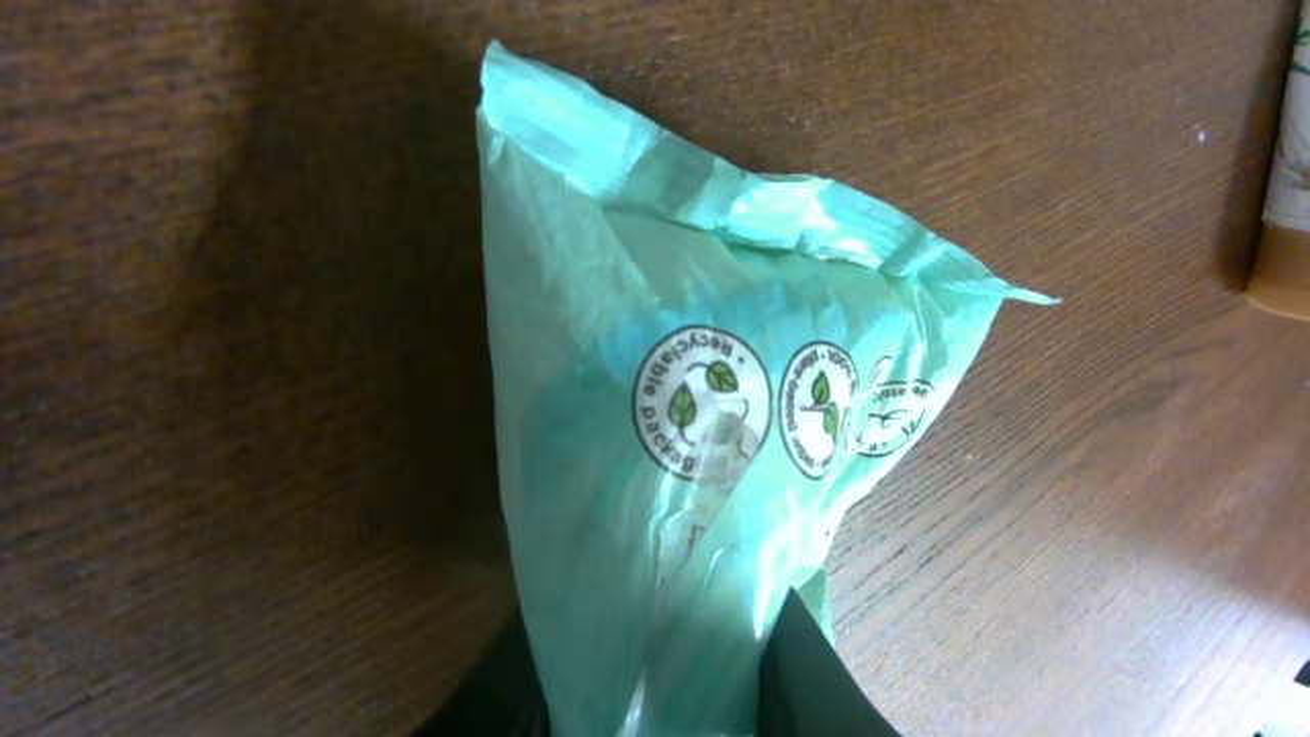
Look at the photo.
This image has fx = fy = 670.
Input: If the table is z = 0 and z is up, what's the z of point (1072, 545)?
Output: It's 0.0 cm up.
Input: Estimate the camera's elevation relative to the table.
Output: The camera is at 8.3 cm.
